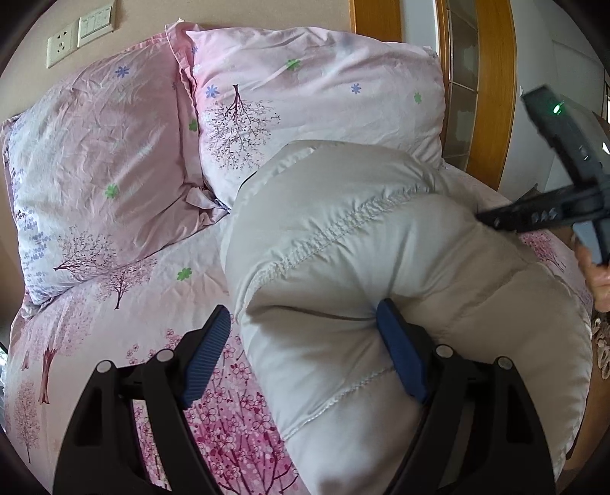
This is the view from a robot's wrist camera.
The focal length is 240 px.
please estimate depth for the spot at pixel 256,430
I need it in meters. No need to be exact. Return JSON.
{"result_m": 0.14}
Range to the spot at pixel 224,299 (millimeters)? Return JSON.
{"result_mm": 256}
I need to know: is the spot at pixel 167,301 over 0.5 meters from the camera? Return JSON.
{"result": false}
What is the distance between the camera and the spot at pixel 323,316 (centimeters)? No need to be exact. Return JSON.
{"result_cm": 12}
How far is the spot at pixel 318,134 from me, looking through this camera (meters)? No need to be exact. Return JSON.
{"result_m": 0.34}
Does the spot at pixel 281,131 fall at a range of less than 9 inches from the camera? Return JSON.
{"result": false}
